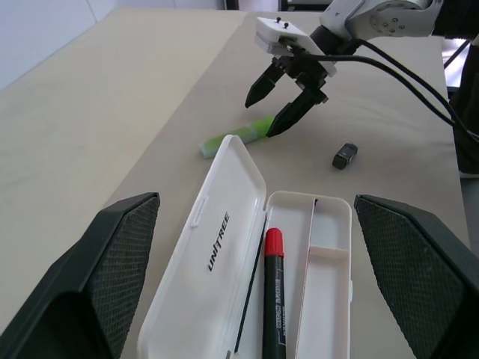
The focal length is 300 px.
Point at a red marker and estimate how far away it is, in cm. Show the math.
Position in the image: (275, 290)
Edge pixels: (264, 293), (284, 293)
Size in the image = 284 - 264 = 20 px
Actual size: about 1.6 cm
Depth = focal length * actual size / size in the image = 300 * 1.6 / 20 = 24.0 cm
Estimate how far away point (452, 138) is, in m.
0.36
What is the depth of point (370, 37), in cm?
33.2
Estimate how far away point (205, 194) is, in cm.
21.8
